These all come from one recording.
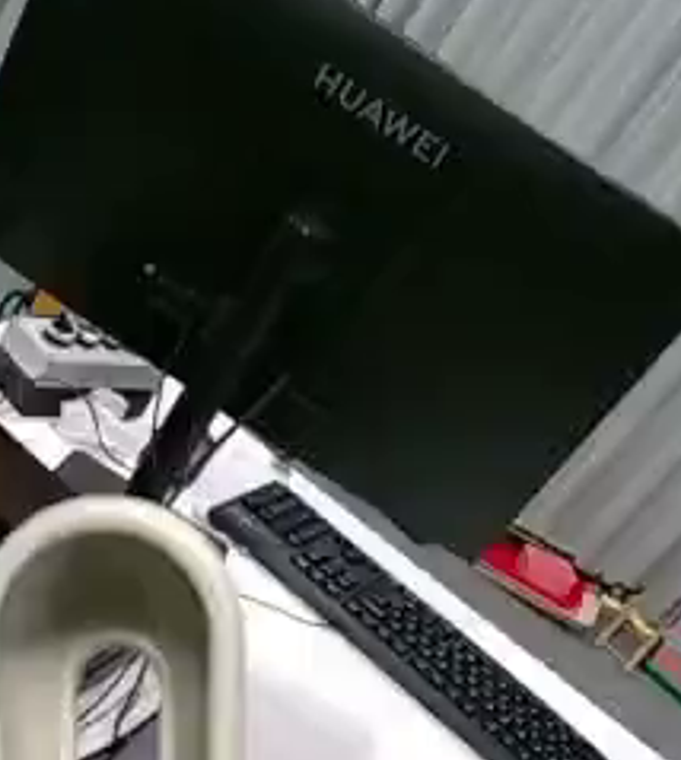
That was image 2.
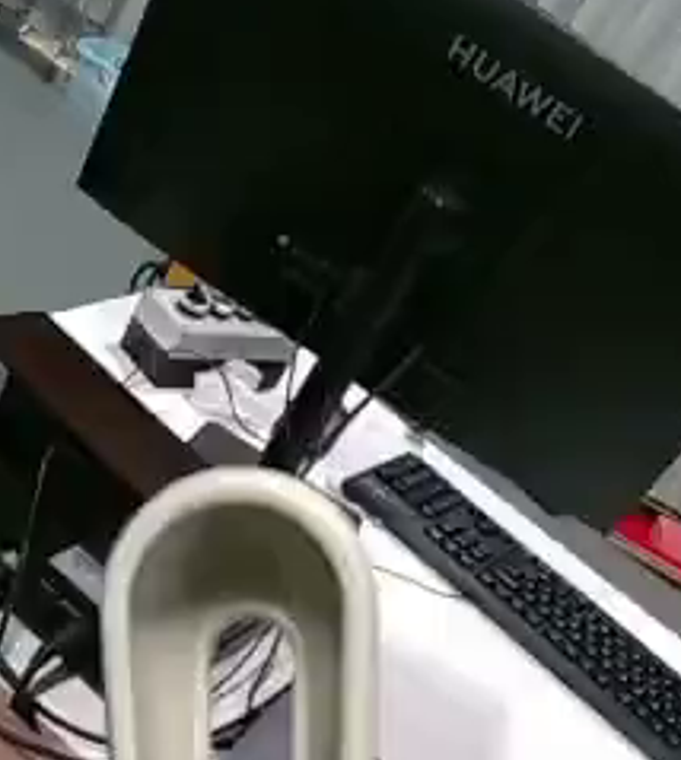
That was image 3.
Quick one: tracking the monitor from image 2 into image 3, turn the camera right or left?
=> Right
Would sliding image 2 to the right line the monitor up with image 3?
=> Yes
